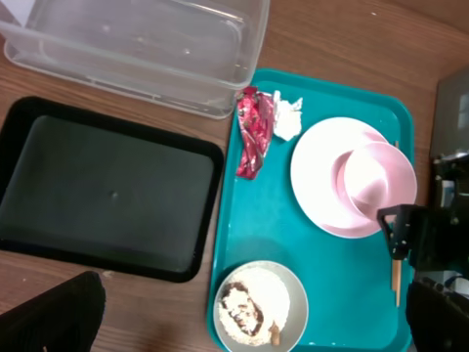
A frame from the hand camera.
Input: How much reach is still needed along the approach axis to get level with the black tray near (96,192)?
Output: About 30 centimeters.
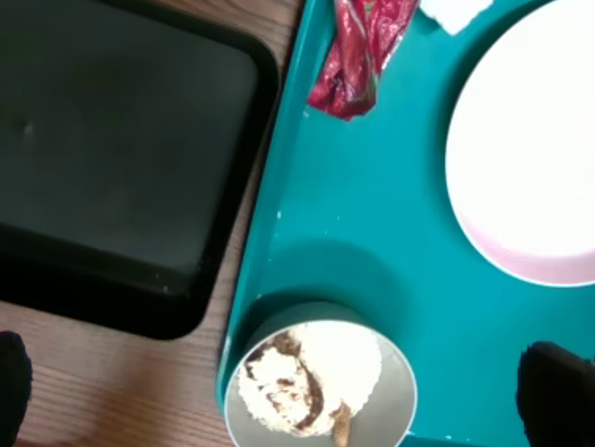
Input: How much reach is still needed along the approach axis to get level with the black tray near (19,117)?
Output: About 22 centimeters.
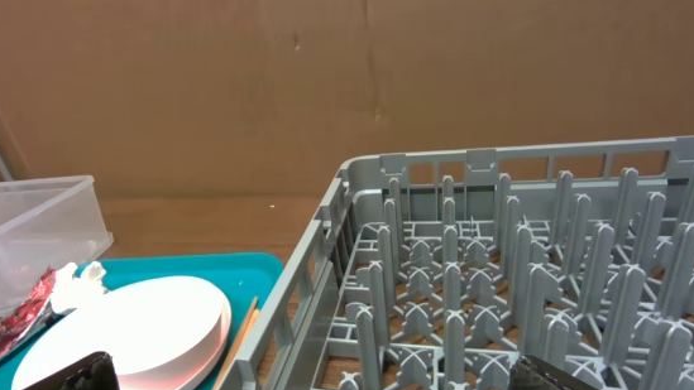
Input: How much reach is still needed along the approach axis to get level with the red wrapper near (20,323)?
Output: About 26 centimeters.
